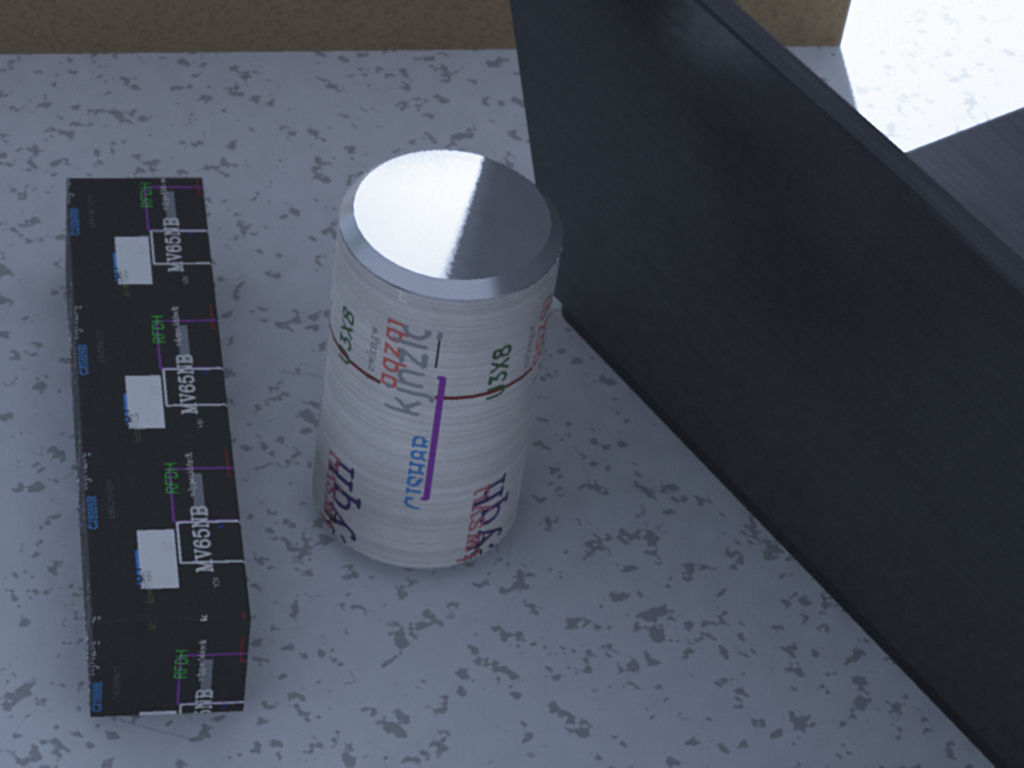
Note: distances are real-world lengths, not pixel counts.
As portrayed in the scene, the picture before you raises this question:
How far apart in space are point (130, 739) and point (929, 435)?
9.81 inches

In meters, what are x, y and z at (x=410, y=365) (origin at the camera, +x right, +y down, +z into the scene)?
(-0.030, -0.005, 0.840)

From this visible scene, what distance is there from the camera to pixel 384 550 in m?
0.895

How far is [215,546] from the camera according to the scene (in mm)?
843

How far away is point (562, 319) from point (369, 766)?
0.692ft

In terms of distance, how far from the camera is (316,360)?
0.967 metres

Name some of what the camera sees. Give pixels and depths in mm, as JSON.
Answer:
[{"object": "can", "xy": [433, 356], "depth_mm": 836}]

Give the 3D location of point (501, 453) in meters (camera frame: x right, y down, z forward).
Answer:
(-0.003, 0.021, 0.876)

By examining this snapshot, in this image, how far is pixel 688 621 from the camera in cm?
90.2

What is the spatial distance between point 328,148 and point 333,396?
0.650 ft

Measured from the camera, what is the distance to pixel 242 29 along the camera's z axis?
1076 millimetres

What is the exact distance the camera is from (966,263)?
28.08 inches

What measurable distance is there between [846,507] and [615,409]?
0.124 metres

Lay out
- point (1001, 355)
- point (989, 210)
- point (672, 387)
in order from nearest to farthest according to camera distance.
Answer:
point (1001, 355) < point (672, 387) < point (989, 210)

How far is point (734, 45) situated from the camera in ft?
2.499

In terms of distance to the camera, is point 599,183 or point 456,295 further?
point 599,183

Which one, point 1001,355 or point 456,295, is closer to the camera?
point 1001,355

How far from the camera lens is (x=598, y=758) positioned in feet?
2.814
